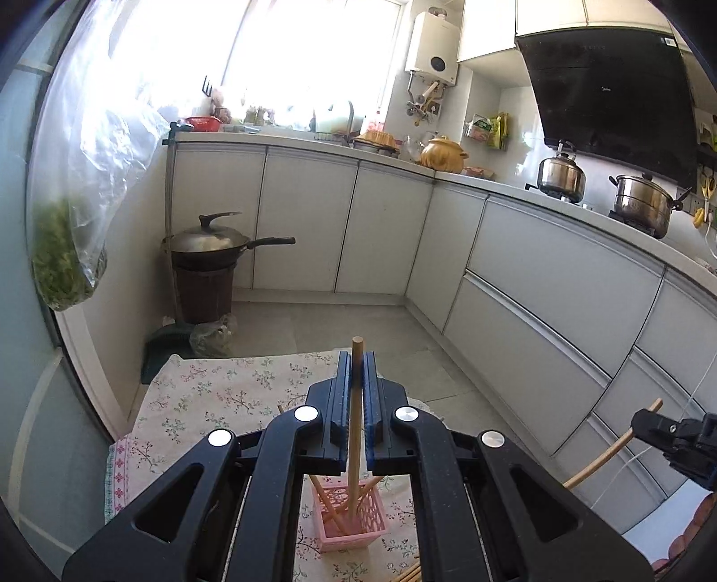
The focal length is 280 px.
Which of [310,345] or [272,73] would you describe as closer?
[310,345]

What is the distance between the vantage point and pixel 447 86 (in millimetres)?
1452

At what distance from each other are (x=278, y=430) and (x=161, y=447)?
1.443 feet

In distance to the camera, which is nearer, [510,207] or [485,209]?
[510,207]

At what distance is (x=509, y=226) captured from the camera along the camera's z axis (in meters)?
0.862

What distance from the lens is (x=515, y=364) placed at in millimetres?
816

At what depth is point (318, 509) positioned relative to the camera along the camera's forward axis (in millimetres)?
236

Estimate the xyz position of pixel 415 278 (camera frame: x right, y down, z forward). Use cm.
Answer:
(30.0, -7.7, 144.6)

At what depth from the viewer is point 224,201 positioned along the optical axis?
1.013 metres

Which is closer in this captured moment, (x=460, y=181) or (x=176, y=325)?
(x=176, y=325)

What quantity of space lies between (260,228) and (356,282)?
552 mm

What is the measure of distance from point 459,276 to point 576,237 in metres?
0.565

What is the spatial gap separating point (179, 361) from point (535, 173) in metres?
1.787

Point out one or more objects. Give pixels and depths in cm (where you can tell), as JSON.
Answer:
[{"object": "floral tablecloth", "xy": [215, 394], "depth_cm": 44.8}, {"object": "dark stand", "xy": [205, 295], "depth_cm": 90.0}, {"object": "wooden chopstick", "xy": [354, 430]}, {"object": "pink lattice utensil basket", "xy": [352, 519]}]

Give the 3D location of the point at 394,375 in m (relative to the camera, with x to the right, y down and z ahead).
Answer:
(0.138, 0.323, 1.036)

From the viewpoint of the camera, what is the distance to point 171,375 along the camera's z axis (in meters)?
0.462

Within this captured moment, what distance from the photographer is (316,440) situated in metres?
0.073

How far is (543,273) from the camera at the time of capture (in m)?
0.730
